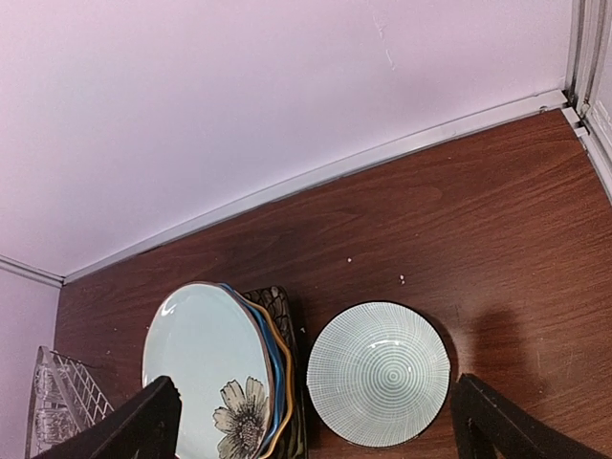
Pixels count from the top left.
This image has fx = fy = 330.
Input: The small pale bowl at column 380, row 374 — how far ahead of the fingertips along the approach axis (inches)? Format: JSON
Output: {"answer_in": 4.3}
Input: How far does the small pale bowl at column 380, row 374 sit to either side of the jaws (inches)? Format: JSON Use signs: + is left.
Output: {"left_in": -2.1}
